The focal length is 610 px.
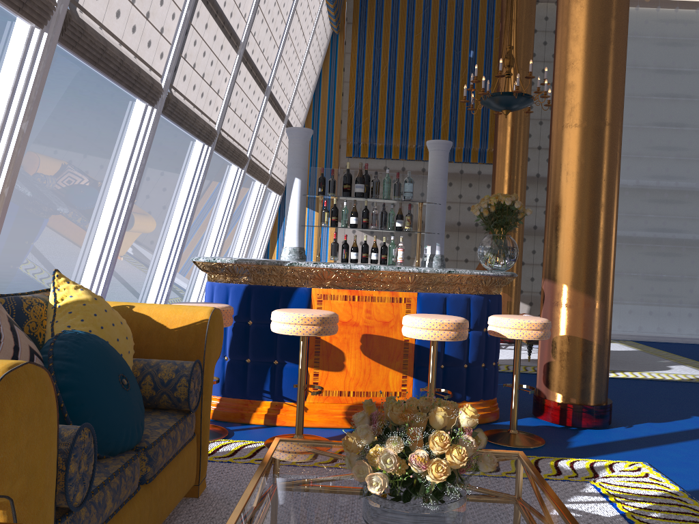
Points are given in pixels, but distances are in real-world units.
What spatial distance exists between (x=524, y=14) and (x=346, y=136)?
3.47 meters

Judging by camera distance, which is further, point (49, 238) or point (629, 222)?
point (49, 238)

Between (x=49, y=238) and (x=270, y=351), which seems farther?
(x=49, y=238)

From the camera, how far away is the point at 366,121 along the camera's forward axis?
409 inches

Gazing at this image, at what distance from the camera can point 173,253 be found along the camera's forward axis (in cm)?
603

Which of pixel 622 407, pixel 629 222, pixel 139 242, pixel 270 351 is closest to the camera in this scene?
pixel 270 351

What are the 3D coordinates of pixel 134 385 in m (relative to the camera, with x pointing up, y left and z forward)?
(-0.40, 0.78, 2.08)

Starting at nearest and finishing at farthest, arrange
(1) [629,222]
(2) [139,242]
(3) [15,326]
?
(3) [15,326]
(1) [629,222]
(2) [139,242]

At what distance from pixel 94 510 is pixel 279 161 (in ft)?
27.2

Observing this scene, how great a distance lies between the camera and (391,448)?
1.65 m

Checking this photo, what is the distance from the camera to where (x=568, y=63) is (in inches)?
168

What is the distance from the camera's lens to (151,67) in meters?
4.27

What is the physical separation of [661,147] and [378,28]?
17.1ft

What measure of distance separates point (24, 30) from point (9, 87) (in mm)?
292

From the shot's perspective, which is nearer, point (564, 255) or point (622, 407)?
point (564, 255)

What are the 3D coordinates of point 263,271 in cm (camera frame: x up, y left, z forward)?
(-2, 63, 387)

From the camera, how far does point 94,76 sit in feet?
76.5

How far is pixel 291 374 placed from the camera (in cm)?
390

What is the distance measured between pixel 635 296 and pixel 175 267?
780cm

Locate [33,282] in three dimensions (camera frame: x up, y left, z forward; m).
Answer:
(-0.52, 11.89, 21.85)

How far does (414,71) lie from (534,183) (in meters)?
2.82

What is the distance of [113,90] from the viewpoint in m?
23.8

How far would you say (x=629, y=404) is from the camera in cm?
510
